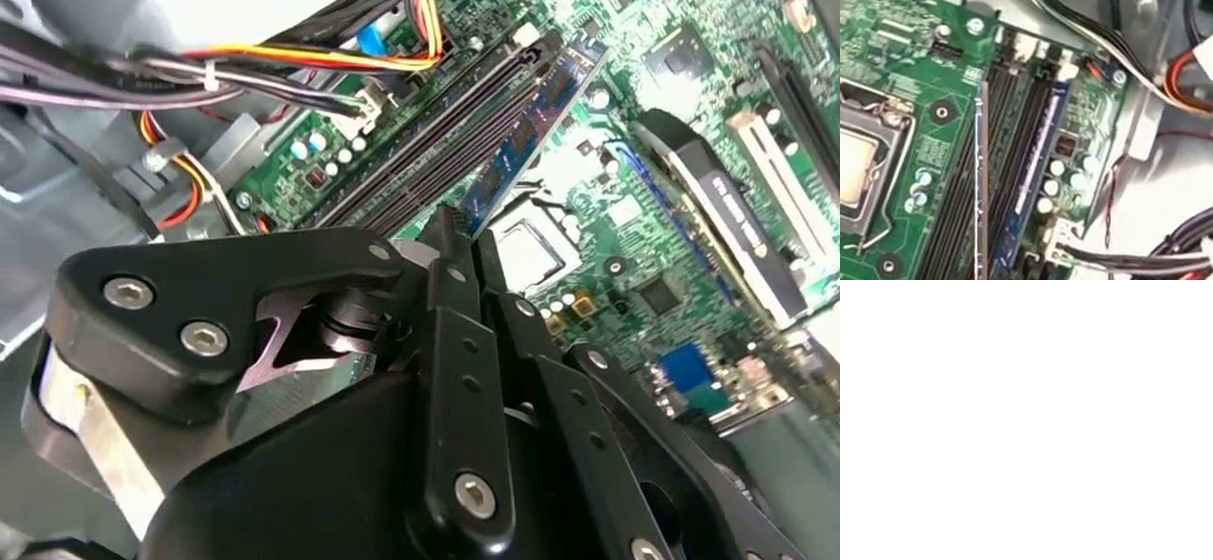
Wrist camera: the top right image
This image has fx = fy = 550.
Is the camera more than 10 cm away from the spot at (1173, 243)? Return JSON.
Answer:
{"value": true}
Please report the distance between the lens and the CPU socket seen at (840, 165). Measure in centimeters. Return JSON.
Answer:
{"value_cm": 24.1}
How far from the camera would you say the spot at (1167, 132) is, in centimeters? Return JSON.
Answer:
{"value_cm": 29.0}
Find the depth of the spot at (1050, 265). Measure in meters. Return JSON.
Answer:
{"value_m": 0.254}
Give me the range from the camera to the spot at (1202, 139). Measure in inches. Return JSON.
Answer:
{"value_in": 11.6}
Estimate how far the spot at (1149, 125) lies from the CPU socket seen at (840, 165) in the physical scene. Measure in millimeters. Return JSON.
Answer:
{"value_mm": 149}
